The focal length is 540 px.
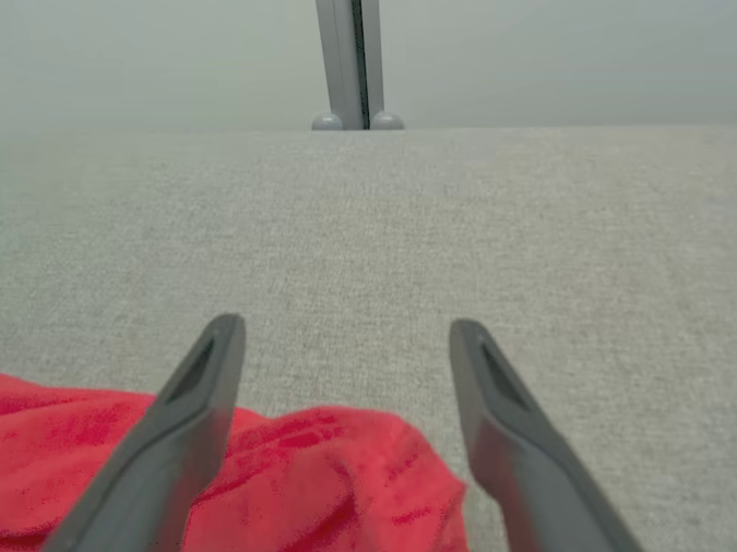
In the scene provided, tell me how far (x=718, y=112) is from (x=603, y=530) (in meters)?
0.632

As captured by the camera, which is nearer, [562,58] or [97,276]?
[97,276]

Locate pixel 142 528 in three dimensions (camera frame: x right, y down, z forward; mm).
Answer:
(-28, 31, 62)

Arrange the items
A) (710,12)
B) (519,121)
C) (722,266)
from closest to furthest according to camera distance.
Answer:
(722,266), (710,12), (519,121)

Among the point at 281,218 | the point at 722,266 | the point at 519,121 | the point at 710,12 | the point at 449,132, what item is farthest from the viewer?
the point at 519,121

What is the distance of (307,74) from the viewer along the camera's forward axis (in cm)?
60.4

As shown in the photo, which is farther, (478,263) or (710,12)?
(710,12)

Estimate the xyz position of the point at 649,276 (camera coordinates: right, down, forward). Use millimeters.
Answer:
(109, 0, 208)

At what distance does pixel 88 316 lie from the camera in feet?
0.692

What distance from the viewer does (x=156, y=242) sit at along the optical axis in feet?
0.811

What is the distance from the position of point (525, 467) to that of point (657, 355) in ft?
0.423

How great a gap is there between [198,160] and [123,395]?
0.645ft

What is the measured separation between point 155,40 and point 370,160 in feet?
1.411

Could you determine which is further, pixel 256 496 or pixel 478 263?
pixel 478 263

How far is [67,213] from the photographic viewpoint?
279mm

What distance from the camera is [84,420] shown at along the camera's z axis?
14.7 centimetres

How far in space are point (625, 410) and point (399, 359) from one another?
73mm

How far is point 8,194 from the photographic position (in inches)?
11.98

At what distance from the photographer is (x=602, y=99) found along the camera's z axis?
1.881ft

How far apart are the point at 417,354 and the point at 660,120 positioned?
20.68 inches

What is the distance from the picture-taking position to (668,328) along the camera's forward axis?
0.615ft

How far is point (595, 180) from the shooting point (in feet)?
0.884

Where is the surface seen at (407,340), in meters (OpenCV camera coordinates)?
(0.014, 0.023, 0.189)
